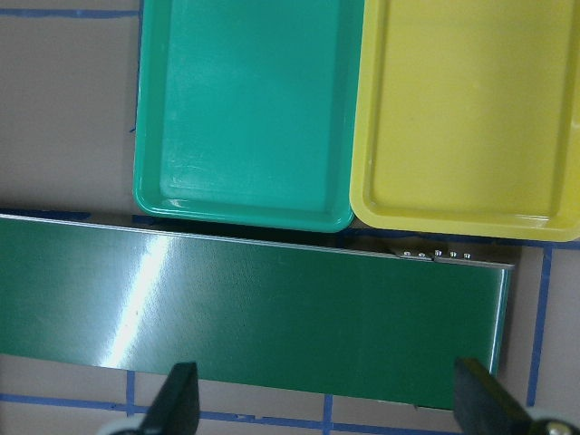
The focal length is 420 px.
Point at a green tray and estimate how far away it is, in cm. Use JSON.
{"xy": [248, 82], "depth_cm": 48.2}
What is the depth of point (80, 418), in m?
0.531
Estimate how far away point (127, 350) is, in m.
0.443
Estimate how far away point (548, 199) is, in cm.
47.4
